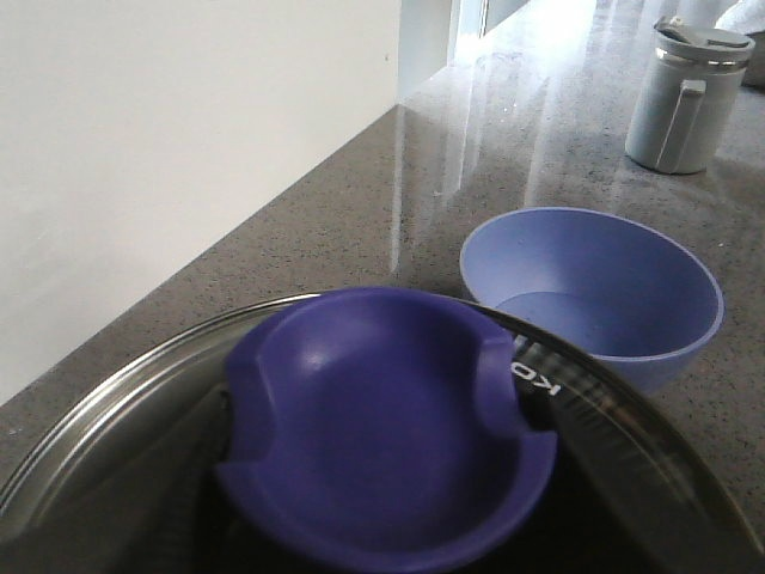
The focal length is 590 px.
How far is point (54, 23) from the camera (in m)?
0.308
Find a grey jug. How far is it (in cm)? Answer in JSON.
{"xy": [687, 97], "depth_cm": 56.2}
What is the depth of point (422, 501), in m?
0.093
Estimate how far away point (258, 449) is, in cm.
9.5
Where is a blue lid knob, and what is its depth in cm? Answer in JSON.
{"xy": [383, 396], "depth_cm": 10.9}
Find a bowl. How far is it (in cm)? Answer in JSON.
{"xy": [598, 288], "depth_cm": 43.1}
